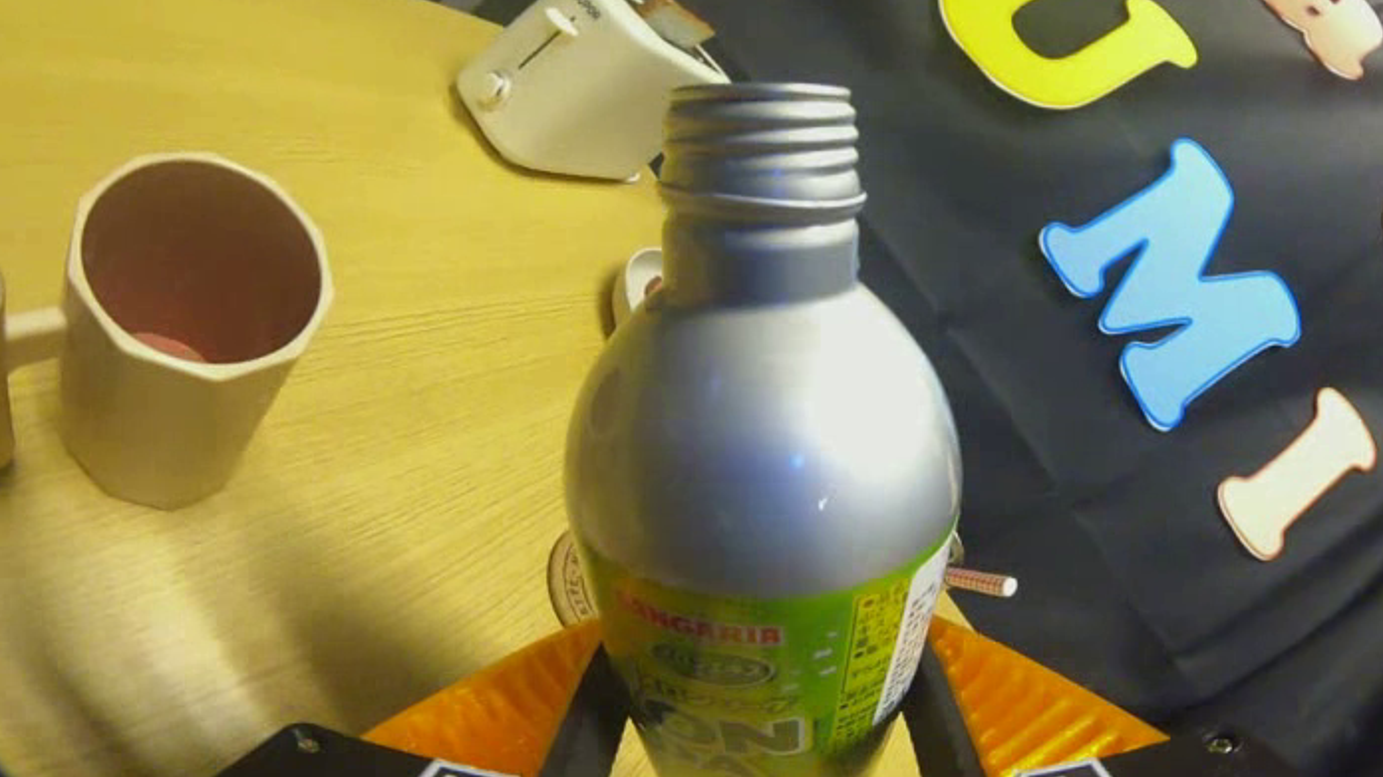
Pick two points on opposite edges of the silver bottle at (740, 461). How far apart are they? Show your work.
Physical size ≈ 5.8 cm
Endpoints: (565, 461), (958, 461)
Apparent size = 958 - 565 = 393 px
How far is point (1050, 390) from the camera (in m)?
0.750
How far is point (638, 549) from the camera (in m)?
0.084
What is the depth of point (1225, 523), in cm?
70.2
